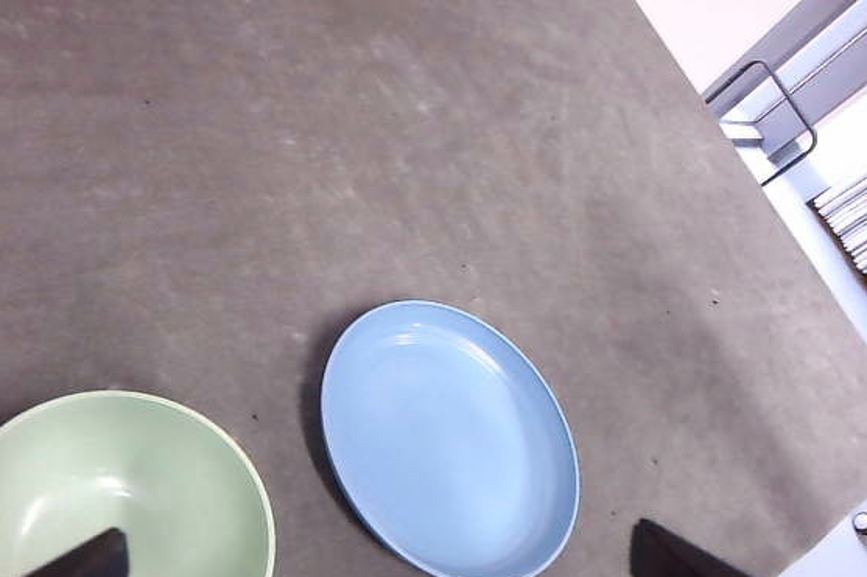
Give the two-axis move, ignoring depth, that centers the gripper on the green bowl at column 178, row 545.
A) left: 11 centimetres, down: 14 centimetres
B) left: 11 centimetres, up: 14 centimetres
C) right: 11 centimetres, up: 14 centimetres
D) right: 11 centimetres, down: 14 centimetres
A) left: 11 centimetres, down: 14 centimetres
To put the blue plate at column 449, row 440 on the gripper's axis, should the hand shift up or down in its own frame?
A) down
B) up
A) down
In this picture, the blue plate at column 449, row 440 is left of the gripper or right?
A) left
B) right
B) right
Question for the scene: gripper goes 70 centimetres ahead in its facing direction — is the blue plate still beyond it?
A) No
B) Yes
A) No
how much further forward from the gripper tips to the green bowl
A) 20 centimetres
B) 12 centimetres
A) 20 centimetres
